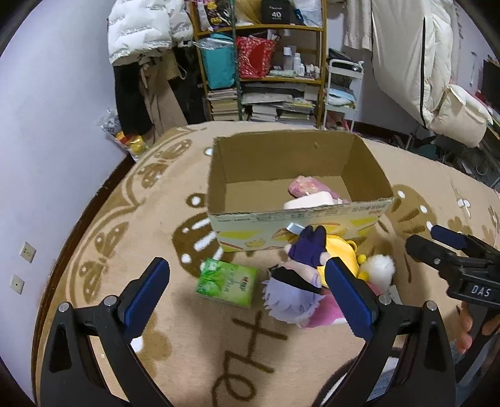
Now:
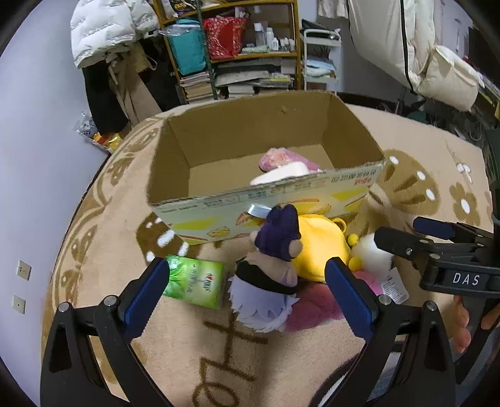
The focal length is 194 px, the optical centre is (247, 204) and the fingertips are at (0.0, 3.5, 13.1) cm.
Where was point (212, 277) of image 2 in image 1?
[247, 280]
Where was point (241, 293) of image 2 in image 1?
[278, 292]
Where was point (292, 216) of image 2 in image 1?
[322, 234]
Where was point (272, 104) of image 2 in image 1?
[307, 138]
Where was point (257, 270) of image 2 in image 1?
[294, 274]
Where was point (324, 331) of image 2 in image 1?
[335, 330]
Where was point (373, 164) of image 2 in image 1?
[385, 200]
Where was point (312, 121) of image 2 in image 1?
[336, 156]
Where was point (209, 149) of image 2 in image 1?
[247, 170]
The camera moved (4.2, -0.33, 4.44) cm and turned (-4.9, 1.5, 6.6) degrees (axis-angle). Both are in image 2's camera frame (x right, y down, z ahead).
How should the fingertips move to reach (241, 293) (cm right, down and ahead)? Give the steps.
Same point in image 1: (278, 292)
Lens distortion: too large to triangulate
Depth by eye ≈ 14.9 cm
Right of the camera ≈ -0.5 cm
Down from the camera ≈ 7.4 cm
Offset = (right, down, depth) - fingertips = (-0.5, 7.4, 14.9) - (0.0, 3.5, 13.1) = (-0.5, 3.9, 1.8) cm
Would closing now pinch that exact spot? no
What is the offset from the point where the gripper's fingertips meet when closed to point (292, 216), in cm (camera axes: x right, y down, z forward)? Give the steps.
Same point in image 1: (322, 234)
Lens distortion: too large to triangulate
Depth by eye ≈ 15.8 cm
Right of the camera = (x - centre x) × depth / focal length = (292 - 247) × 15.8 / 194 = 3.7 cm
Down from the camera = (y - centre y) × depth / focal length = (216 - 204) × 15.8 / 194 = 1.0 cm
Offset = (right, down, depth) - fingertips = (3.7, 1.0, 15.8) - (0.0, 3.5, 13.1) = (3.7, -2.5, 2.7) cm
Would closing now pinch that exact spot? no
